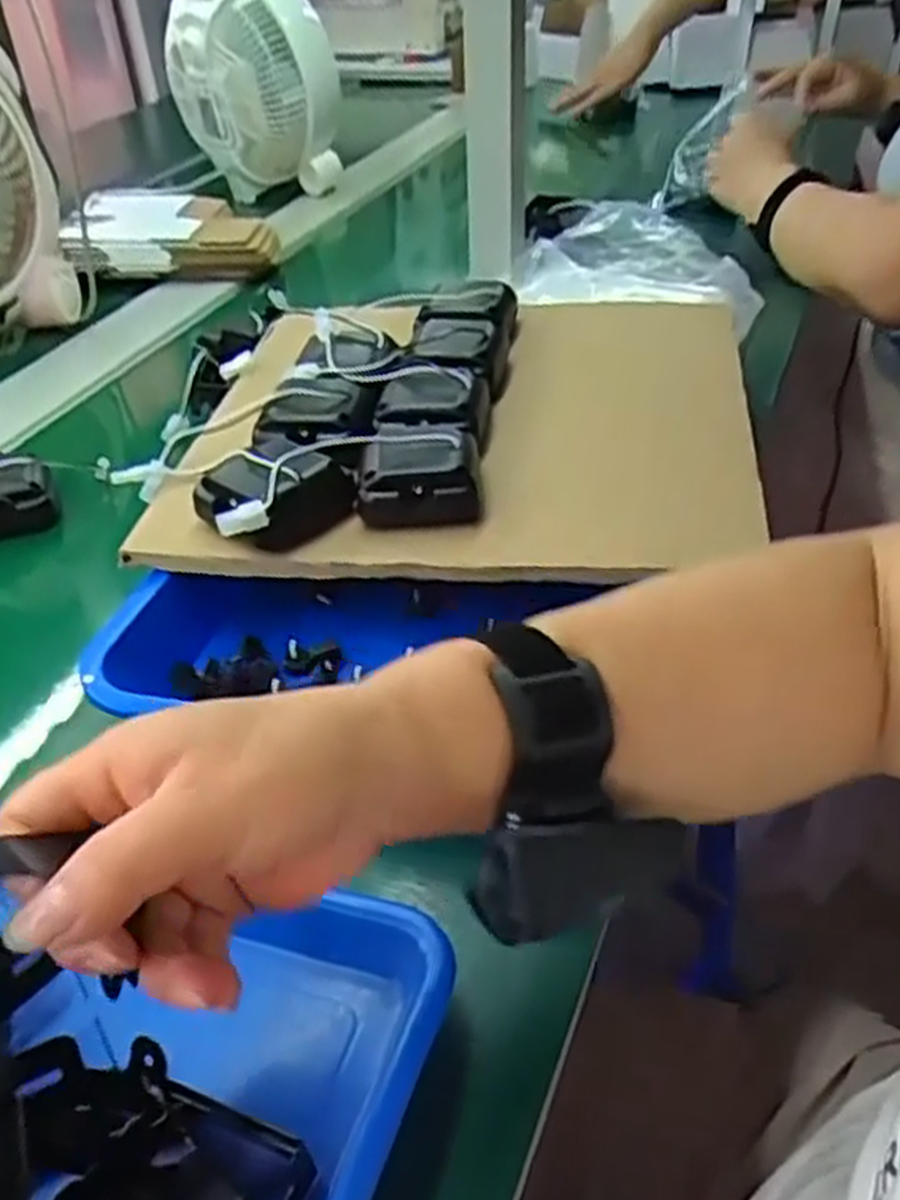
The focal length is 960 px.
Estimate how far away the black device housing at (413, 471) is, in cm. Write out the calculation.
Edge pixels: (357, 480), (482, 480)
True size: about 6.8 cm
Apparent size = 482 - 357 = 125 px
Distance = focal length * true size / apparent size = 960 * 6.8 / 125 = 52.2 cm
